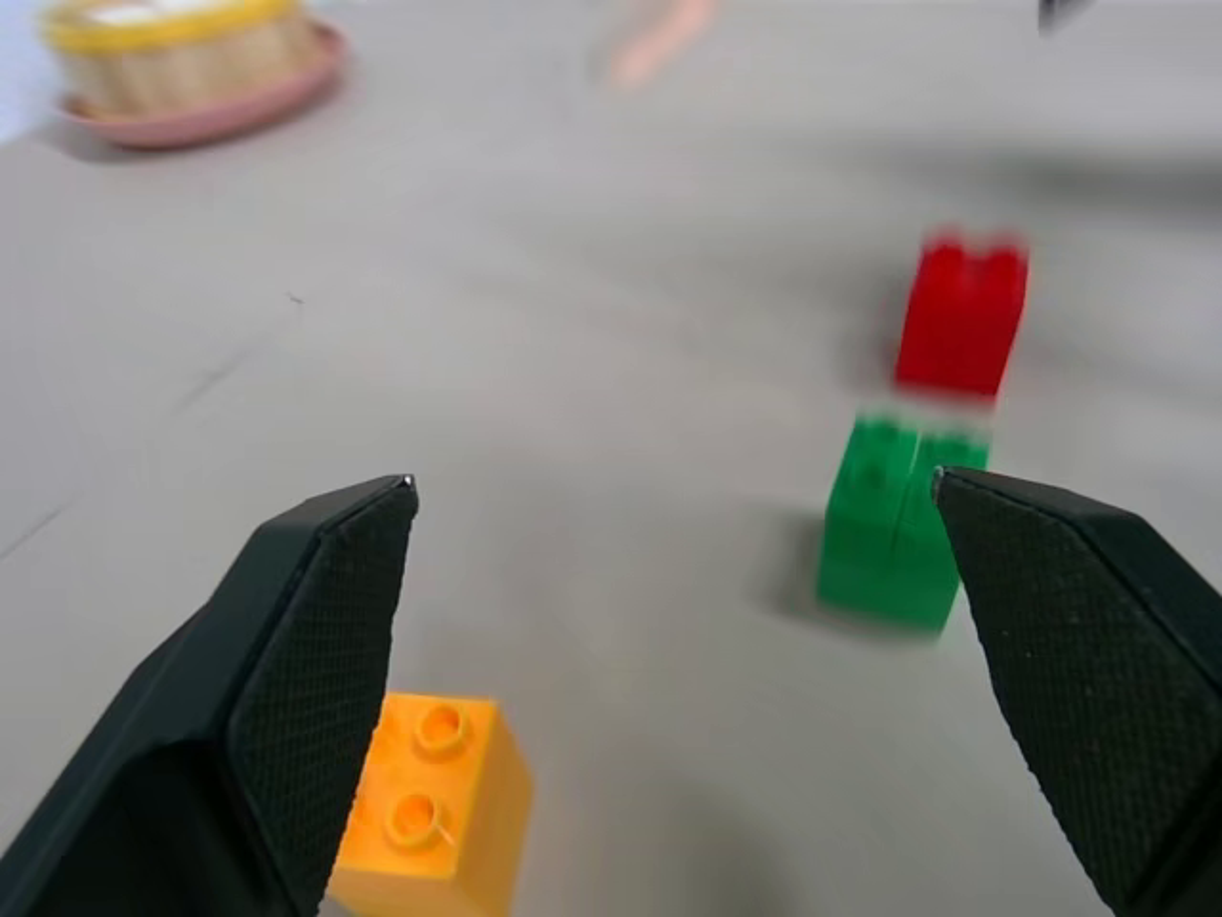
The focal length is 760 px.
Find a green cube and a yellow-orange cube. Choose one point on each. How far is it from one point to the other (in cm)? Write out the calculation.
Green cube: pixel (896, 520), depth ≈ 16.3 cm
Yellow-orange cube: pixel (422, 830), depth ≈ 12.6 cm
Difference in the image plane ≈ 10.6 cm
Depth difference = 16.3 − 12.6 = 3.7 cm
Straight-line distance = √(difference in the image plane² + depth difference²) = √(10.6² + 3.7²) = 11.2 cm
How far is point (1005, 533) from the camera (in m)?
0.086
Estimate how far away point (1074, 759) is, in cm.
7.2
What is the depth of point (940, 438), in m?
0.177
